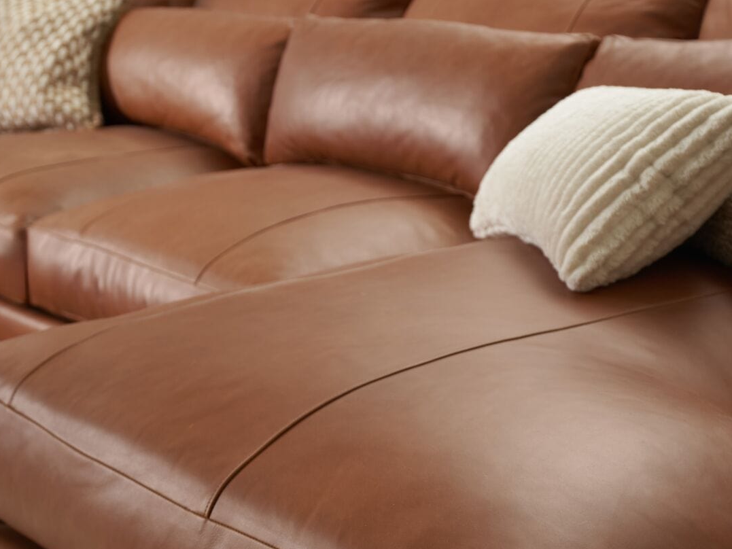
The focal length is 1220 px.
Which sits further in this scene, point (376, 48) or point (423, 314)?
point (376, 48)

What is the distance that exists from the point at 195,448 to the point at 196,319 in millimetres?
291

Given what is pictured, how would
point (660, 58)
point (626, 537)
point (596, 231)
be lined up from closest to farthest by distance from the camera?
point (626, 537) → point (596, 231) → point (660, 58)

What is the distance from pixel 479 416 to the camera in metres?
1.00

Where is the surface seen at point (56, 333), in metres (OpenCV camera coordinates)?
(-0.34, 0.07, 1.36)

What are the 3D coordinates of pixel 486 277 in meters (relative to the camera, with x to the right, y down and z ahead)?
(0.14, 0.00, 1.45)

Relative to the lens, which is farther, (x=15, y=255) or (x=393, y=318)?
(x=15, y=255)

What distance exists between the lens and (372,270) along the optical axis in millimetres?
1497

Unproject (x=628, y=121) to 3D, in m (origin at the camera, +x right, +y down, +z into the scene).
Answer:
(0.30, -0.18, 1.41)

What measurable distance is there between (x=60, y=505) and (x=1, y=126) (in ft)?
6.18

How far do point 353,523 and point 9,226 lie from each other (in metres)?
1.49

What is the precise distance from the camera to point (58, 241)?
210cm

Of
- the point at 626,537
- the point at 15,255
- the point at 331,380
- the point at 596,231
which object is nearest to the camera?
the point at 626,537

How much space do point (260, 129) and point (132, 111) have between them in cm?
46

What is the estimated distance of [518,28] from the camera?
2.29 metres

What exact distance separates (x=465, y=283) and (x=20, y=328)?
1.13 metres

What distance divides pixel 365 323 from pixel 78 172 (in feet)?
4.19

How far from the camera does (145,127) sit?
2.84m

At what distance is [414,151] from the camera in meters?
2.10

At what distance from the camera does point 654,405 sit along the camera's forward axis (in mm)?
1037

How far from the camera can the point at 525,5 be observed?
2.31m

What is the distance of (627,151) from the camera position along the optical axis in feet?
4.52

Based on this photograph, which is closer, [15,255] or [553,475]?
[553,475]
